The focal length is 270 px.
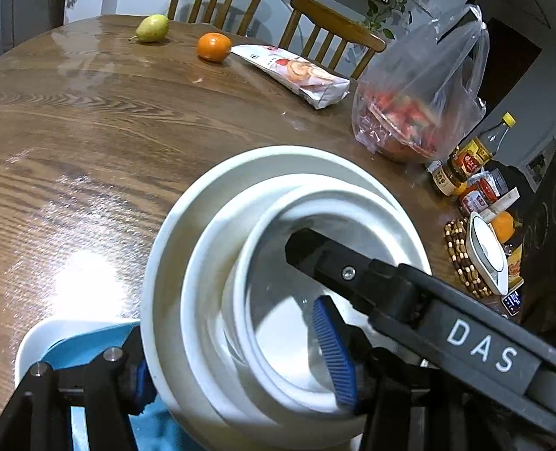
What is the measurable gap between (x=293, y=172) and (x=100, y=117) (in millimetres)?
262

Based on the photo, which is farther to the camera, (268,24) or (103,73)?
(268,24)

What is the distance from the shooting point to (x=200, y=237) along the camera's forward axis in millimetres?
92

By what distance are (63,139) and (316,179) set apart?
0.871ft

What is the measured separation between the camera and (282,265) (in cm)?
13.1

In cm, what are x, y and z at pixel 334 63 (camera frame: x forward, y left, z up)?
(100.8, -25.8, 69.8)

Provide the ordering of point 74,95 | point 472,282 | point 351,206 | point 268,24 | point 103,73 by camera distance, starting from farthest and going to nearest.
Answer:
point 268,24, point 472,282, point 103,73, point 74,95, point 351,206

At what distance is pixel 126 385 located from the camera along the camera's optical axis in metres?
0.062

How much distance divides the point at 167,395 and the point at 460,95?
453mm

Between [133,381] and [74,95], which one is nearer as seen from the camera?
[133,381]

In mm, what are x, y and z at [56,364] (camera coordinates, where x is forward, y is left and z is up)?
(111, 136, -88)

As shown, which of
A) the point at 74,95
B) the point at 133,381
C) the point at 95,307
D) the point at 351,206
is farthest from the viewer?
the point at 74,95

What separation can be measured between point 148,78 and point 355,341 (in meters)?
0.399

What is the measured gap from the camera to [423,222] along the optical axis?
40.5 cm

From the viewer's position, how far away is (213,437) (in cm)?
6.9

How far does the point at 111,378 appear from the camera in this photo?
0.059m

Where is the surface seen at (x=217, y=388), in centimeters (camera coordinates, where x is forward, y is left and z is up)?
(7.6, 1.9, -5.4)

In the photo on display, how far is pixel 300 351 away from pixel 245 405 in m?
0.049

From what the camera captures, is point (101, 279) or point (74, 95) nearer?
point (101, 279)

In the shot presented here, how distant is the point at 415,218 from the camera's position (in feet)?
1.296

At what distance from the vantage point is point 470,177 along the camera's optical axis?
525 mm

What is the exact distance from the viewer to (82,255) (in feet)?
0.551
